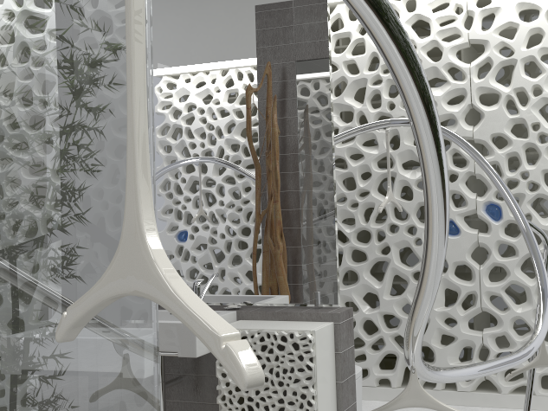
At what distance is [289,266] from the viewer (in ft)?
12.4

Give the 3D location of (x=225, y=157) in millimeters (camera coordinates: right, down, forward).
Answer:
(-246, -243, 3915)

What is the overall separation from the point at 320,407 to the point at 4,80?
2194mm

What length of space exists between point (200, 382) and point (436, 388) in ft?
8.25

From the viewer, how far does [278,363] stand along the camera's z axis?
337 cm

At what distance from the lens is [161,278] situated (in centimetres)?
81

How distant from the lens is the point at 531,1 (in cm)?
542

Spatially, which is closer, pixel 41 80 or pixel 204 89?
pixel 41 80

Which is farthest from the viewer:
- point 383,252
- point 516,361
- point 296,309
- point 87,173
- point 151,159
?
point 383,252

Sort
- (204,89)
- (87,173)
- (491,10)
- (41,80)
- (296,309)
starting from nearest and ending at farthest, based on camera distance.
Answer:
1. (41,80)
2. (87,173)
3. (296,309)
4. (204,89)
5. (491,10)

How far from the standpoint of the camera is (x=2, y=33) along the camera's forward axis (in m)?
1.65

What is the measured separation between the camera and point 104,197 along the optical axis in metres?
1.96

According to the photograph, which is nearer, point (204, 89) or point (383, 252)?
point (204, 89)

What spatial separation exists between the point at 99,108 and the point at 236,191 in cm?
196

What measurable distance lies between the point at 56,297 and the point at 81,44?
61 cm

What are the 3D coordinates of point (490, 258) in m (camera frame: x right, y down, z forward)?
(1.58, 0.39, 5.56)

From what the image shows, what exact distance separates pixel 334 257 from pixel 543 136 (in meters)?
3.55

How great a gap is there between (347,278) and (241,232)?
281 cm

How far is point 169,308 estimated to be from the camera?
0.80 meters

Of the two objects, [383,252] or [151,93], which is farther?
[383,252]

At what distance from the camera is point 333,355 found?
3.53m

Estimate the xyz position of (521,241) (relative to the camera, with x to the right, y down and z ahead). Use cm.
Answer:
(178, 26, 547)

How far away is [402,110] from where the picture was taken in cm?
582
